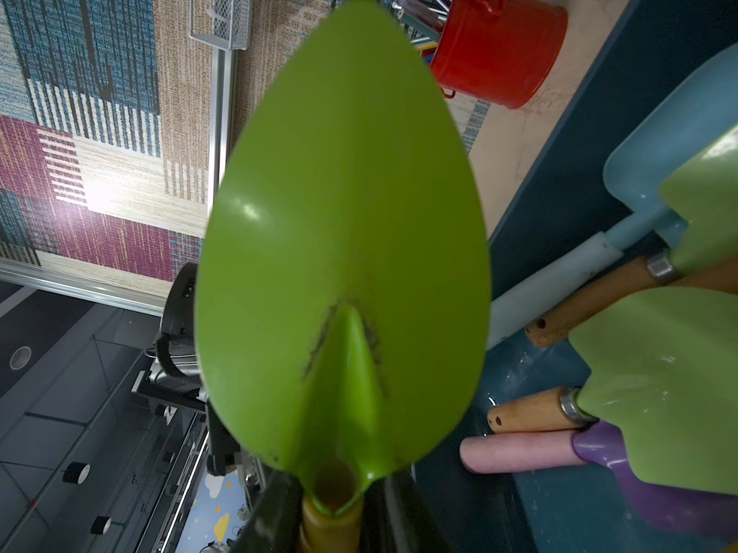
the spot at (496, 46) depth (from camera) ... 31.4 cm
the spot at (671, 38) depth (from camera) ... 15.5 cm
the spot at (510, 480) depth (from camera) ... 25.6 cm
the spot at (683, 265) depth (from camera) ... 16.6 cm
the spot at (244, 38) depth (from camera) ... 42.1 cm
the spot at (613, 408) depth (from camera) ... 18.0 cm
